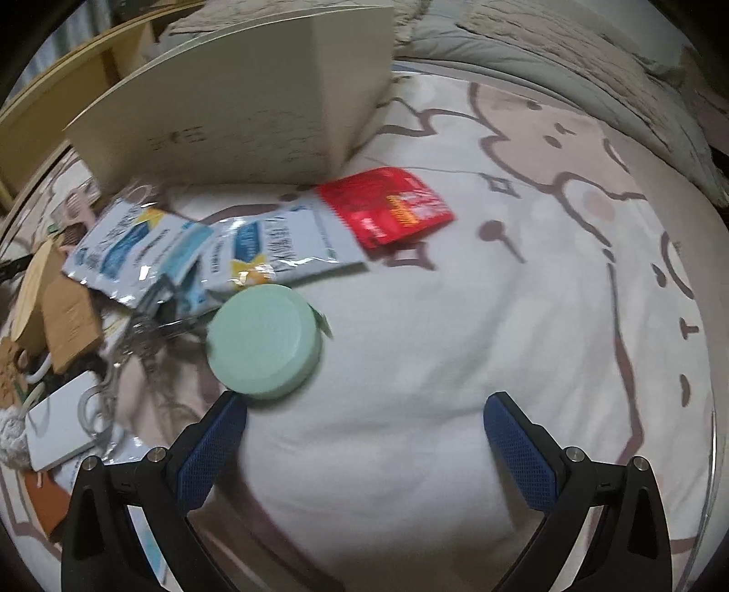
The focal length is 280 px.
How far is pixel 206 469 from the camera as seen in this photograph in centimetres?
6.8

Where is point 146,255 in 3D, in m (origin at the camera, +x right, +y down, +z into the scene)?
(-0.117, -0.031, 0.113)

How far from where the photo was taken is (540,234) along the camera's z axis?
0.154 metres

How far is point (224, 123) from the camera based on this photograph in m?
0.132

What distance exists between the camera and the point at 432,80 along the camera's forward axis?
0.844 ft

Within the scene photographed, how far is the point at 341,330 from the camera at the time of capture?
119 mm

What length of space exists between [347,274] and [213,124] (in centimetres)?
13.8

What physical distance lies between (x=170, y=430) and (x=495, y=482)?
0.461 ft

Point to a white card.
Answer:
(59, 423)

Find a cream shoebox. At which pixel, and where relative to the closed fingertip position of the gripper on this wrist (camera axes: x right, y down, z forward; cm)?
(237, 105), offset (-7.8, -16.0, -0.9)

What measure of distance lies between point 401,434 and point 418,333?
0.043 meters

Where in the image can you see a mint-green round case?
(264, 339)

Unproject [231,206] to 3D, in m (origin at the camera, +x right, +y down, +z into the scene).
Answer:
(-0.091, -0.072, 0.164)

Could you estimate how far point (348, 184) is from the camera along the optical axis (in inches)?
6.48

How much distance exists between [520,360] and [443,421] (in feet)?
0.153

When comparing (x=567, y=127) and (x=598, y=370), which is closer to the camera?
(x=598, y=370)

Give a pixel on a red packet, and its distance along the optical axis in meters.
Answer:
(387, 205), 0.153 meters

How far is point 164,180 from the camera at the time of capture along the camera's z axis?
7.13 inches

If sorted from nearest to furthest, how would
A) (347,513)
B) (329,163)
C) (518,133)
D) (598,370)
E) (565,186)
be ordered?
(347,513), (598,370), (329,163), (565,186), (518,133)

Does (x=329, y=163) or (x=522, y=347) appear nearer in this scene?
(x=522, y=347)

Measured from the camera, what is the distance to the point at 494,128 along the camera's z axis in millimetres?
232
